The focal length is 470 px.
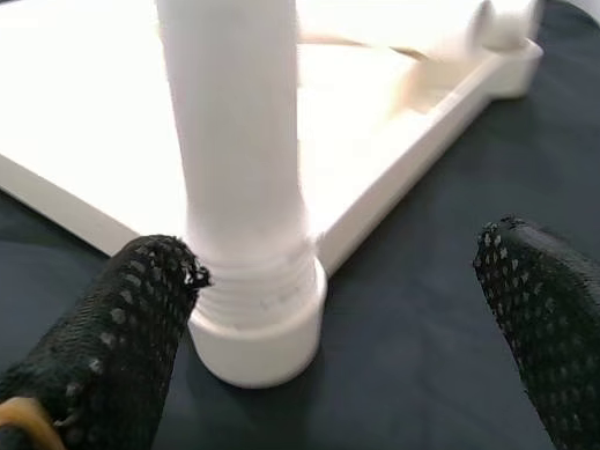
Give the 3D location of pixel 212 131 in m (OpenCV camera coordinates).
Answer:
(-0.022, -0.024, 0.118)

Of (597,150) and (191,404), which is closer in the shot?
(191,404)

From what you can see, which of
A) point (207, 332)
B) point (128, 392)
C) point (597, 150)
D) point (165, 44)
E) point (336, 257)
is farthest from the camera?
point (597, 150)

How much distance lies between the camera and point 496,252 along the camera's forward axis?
90 mm

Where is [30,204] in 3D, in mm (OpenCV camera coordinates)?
(-148, -11, 253)

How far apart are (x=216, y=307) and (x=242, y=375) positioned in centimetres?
3.8

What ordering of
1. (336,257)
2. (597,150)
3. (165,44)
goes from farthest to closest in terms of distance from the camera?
(597,150)
(336,257)
(165,44)

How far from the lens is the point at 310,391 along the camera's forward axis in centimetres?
18.5

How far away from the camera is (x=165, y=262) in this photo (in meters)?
0.087

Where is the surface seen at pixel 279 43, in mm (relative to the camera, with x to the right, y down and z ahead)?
(-5, -43, 109)

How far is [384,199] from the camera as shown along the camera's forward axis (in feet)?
0.801

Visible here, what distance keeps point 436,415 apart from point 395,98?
24.9 centimetres

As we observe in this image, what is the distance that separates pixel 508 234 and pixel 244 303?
0.091 m

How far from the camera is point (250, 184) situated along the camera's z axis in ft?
0.420

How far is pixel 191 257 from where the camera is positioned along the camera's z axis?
0.322 ft

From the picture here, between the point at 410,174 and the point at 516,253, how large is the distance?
0.191 metres

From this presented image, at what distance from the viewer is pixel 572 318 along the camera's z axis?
6.9 cm

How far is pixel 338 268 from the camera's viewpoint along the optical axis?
0.235 meters

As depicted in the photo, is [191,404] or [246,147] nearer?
[246,147]

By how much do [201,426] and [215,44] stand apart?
0.447ft

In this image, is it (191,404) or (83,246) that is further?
(83,246)

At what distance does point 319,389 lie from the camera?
186 millimetres

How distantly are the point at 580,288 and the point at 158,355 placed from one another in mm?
67
